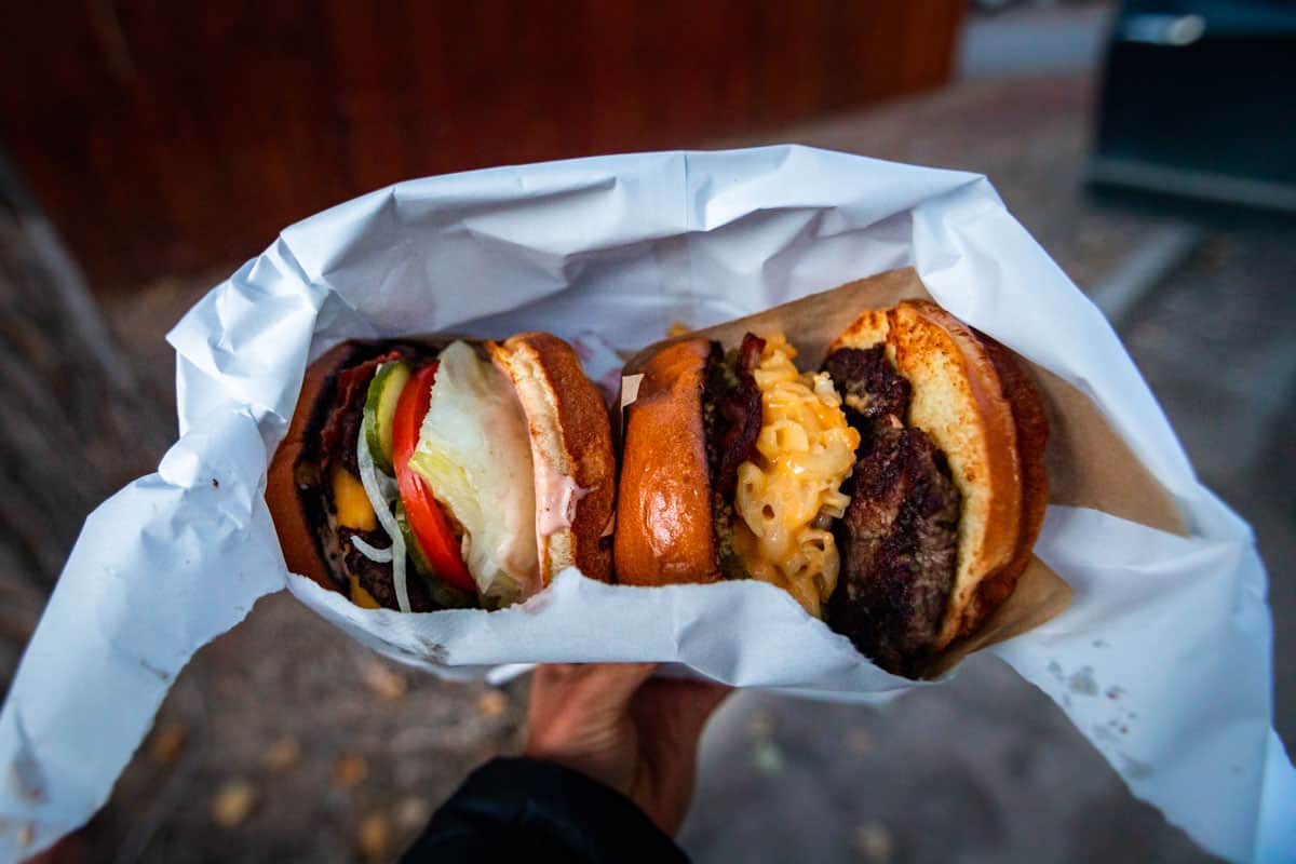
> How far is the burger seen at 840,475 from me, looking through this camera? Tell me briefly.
Approximately 27.3 centimetres.
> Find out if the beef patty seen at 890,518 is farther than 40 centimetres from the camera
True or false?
False.
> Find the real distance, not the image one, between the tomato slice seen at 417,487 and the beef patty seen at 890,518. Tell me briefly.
I get 14.1 centimetres.
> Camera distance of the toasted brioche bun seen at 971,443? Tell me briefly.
25.6 centimetres.
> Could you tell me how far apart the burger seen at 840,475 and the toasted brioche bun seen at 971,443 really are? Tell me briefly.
~3.9 centimetres
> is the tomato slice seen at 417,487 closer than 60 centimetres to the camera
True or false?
True.
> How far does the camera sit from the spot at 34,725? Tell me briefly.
Somewhere near 22.8 centimetres.
